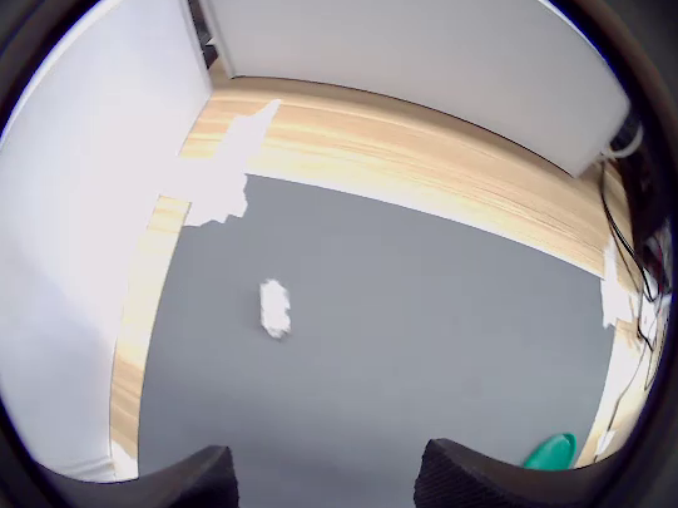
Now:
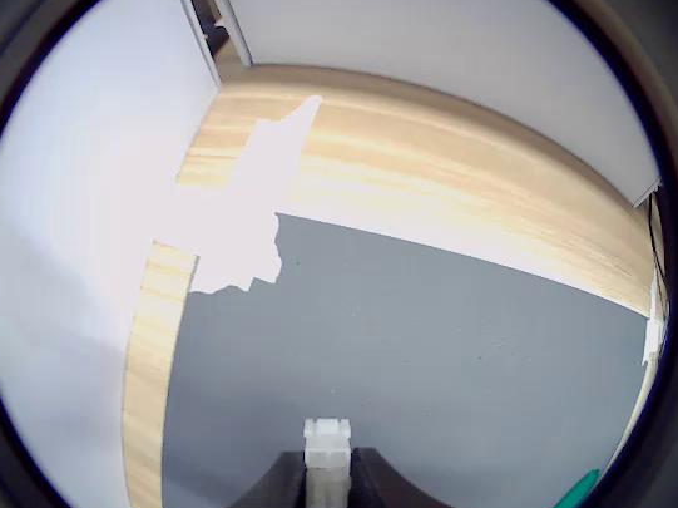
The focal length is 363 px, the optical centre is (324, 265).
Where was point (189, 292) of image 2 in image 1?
[183, 226]
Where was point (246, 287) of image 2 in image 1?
[222, 220]
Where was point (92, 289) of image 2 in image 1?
[116, 218]
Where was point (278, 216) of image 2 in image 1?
[247, 175]
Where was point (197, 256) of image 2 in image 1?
[190, 202]
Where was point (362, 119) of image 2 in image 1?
[309, 113]
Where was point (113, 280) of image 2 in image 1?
[130, 216]
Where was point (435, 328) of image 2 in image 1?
[352, 246]
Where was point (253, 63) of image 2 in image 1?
[236, 75]
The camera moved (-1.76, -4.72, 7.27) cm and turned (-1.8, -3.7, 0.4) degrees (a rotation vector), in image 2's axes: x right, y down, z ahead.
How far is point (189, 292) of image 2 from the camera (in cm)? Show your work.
In image 1: (183, 226)
Lens distortion: too large to triangulate
Estimated depth: about 16.6 cm
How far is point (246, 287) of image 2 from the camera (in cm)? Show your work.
In image 1: (222, 220)
Lens distortion: small
Without the rotation = (222, 220) rotated by (1.8, 3.7, -0.4) degrees = (246, 210)
Shift in y = 210 - 287 = -77 px
Pixels from centre = 210 - 265 = -55 px
Depth = (focal length * move down - pixels from centre * move ahead) / shift = (363 * (-4.72) - (-55) * 7.27) / (-77) = (-1713.36 - (-399.85)) / (-77) = -1313.51 / (-77) = 17.1 cm
